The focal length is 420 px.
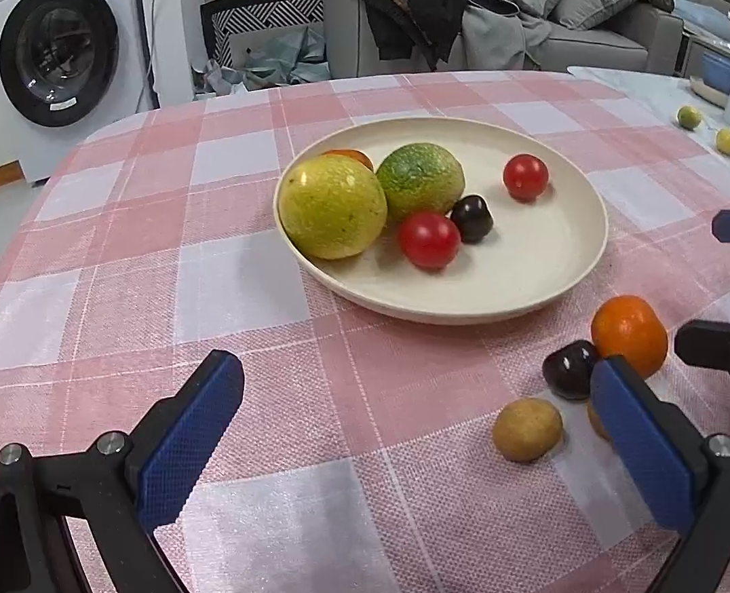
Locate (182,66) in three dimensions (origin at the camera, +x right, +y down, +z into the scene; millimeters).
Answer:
(-684, -779, 1219)

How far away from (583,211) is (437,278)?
0.124 metres

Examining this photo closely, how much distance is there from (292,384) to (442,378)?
0.079m

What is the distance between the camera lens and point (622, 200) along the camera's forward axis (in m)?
0.316

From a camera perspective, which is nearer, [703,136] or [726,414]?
[726,414]

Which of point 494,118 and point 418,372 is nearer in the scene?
point 418,372

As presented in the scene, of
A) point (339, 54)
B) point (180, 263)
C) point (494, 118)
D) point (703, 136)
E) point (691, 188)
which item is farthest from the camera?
point (339, 54)

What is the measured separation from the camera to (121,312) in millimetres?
248

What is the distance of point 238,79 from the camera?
53.85 inches

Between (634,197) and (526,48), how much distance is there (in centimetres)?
130.8

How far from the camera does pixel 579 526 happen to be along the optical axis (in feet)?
0.493

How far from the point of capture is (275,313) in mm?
250

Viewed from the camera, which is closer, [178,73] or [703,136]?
[703,136]

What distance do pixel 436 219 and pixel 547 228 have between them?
9.8 cm

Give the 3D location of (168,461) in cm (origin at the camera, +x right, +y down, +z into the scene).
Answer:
(-4.2, 3.6, 7.7)

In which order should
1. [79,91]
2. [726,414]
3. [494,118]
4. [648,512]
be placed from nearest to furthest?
[648,512] → [726,414] → [494,118] → [79,91]

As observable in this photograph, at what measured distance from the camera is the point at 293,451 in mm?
189

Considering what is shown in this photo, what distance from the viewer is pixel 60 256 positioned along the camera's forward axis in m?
0.286

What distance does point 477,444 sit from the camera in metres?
0.187

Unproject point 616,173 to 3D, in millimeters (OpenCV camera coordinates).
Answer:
(251, -118, 348)

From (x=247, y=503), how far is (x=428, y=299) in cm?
15.4

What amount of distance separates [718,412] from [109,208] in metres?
0.493

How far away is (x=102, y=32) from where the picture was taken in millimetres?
972
